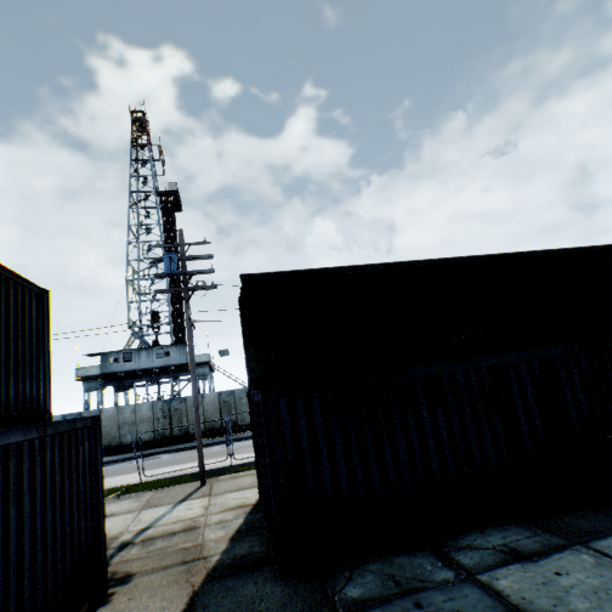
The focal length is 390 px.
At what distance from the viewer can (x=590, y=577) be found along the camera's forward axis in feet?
16.6

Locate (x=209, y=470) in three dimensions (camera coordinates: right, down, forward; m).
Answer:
(-4.22, 7.27, 16.92)

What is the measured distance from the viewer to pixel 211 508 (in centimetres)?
1089

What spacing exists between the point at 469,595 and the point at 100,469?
246 inches

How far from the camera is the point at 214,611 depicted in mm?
5601

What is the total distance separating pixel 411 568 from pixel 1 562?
534 cm

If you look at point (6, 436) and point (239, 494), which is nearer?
point (6, 436)

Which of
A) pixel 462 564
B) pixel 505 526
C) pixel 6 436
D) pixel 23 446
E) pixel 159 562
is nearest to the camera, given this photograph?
pixel 6 436

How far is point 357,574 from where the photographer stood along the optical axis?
602 centimetres

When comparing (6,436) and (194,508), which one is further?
(194,508)

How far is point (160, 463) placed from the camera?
2226 centimetres

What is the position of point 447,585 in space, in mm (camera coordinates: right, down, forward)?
(1962, 3912, 5358)

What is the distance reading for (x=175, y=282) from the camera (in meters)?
40.6

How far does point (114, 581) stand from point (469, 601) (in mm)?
6151

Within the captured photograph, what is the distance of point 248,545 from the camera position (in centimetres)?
782

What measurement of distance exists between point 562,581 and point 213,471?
14484 millimetres

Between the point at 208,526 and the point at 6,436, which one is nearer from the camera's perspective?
the point at 6,436

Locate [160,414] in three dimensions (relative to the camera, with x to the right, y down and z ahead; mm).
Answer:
(-11024, 8394, 29466)

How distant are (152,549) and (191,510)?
8.51 ft

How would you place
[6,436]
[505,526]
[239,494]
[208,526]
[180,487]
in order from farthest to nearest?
1. [180,487]
2. [239,494]
3. [208,526]
4. [505,526]
5. [6,436]

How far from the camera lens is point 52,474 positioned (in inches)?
211

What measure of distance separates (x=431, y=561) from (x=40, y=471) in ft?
19.1

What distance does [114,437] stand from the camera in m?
28.5
